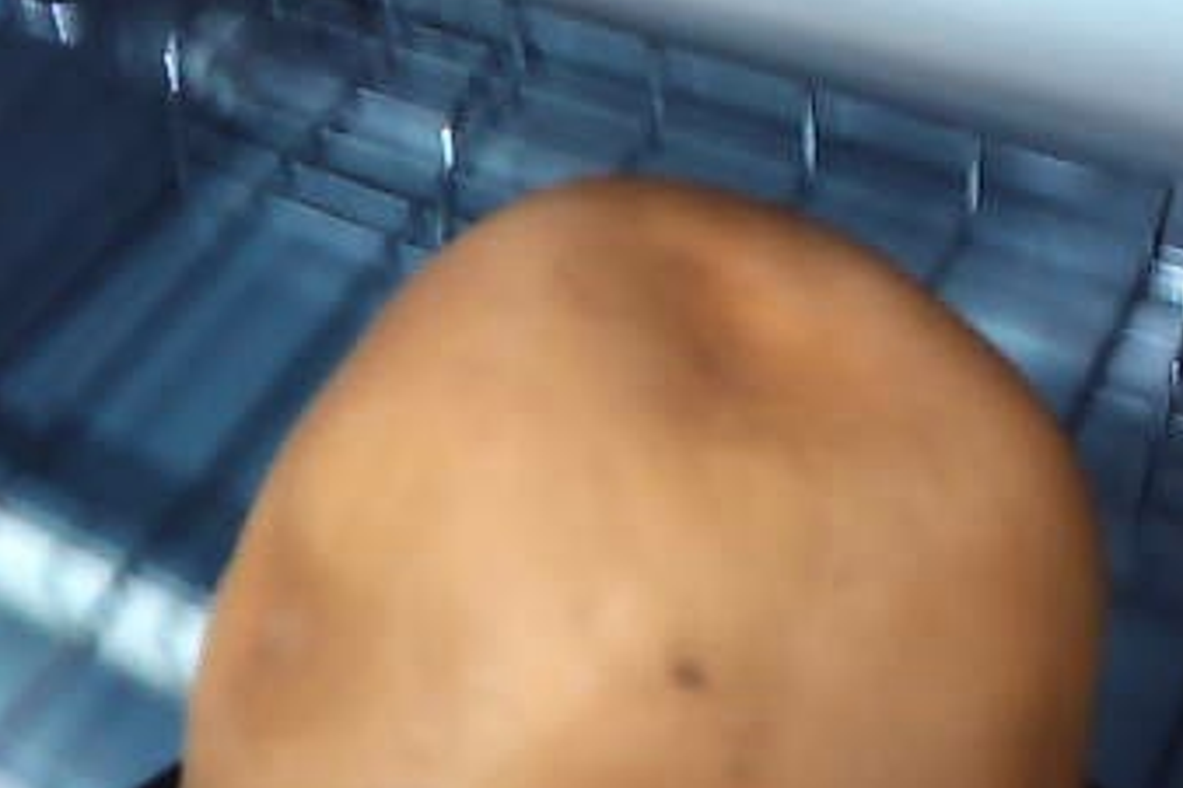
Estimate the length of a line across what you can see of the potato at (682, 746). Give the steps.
Actual size ≈ 5.6 cm
Opposite edges: (187, 742), (1083, 750)
Apparent size = √((1083 - 187)² + (750 - 742)²) = 896 px
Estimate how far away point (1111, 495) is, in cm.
26.2
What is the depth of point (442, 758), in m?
0.085
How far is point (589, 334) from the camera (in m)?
0.092
